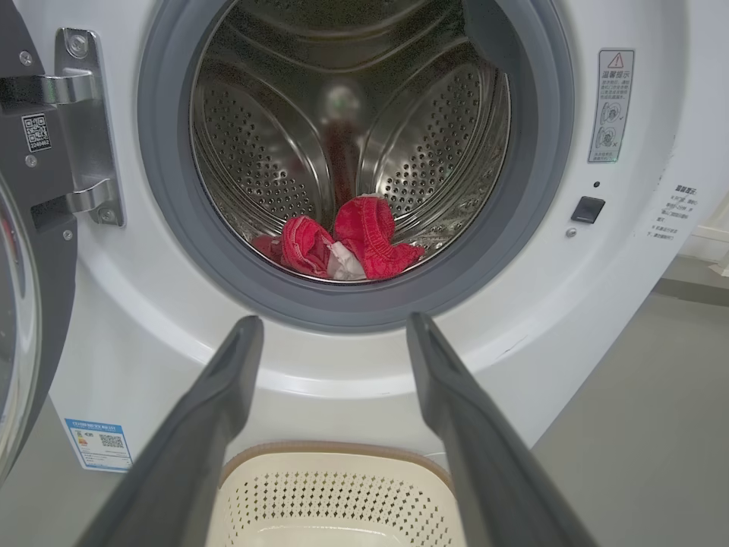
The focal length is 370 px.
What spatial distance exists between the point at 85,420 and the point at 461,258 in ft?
1.565

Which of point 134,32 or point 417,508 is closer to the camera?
point 134,32

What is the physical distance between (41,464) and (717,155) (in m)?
0.849

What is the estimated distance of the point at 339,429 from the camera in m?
0.444

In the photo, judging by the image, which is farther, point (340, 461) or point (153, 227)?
point (340, 461)

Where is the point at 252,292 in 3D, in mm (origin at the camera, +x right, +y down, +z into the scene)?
(-110, 19, 354)

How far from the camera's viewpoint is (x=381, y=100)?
1.975 ft

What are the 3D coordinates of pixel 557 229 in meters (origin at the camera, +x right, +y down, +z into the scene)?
(0.174, -0.039, 0.349)

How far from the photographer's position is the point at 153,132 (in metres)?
0.270

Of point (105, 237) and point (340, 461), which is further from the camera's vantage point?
point (340, 461)

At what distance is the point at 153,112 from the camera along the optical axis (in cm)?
26.4

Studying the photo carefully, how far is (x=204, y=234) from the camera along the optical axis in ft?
1.047

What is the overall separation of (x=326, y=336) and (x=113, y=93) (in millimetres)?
281

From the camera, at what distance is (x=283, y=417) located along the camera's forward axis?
0.423 m

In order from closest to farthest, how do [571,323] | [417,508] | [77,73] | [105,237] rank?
[77,73] < [105,237] < [571,323] < [417,508]

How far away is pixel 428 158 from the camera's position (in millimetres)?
651

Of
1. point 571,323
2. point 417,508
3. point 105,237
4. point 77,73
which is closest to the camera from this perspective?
point 77,73

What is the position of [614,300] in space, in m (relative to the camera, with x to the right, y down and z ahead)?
(0.244, 0.027, 0.372)

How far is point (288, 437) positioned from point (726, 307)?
70.67 inches

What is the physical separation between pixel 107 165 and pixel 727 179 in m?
0.504

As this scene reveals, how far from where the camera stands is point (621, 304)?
37.7 centimetres

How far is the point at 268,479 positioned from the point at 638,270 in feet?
1.548

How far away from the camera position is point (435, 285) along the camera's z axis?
38.2 cm
